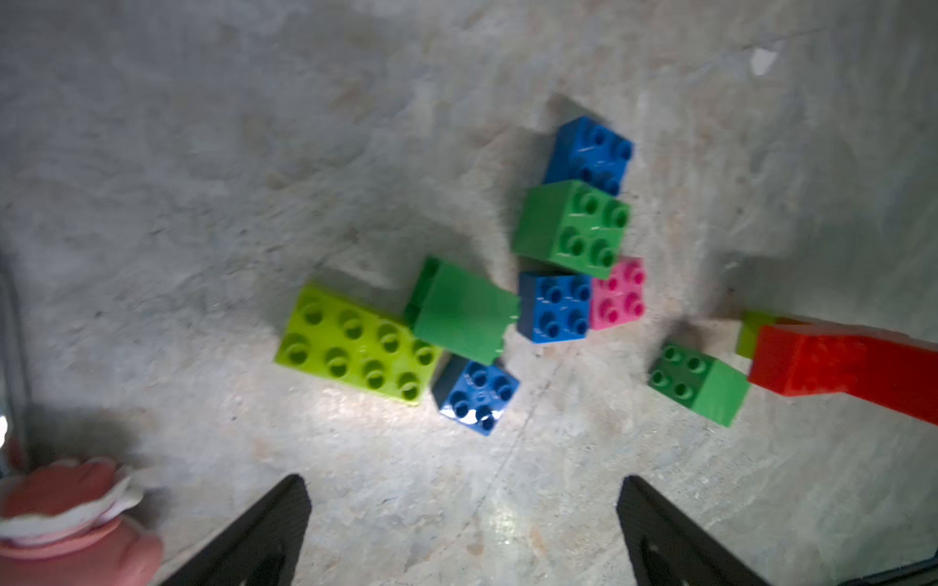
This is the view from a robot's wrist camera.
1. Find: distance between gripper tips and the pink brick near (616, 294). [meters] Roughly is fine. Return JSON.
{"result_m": 0.12}
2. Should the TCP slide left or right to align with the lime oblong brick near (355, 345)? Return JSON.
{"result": "left"}
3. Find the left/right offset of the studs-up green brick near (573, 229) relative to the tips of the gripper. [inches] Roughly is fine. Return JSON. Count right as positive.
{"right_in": 2}
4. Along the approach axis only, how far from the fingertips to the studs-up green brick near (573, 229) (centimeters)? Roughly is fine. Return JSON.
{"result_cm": 7}
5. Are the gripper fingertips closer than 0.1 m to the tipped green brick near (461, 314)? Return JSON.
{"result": true}
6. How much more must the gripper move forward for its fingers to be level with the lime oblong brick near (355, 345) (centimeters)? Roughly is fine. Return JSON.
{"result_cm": 5}
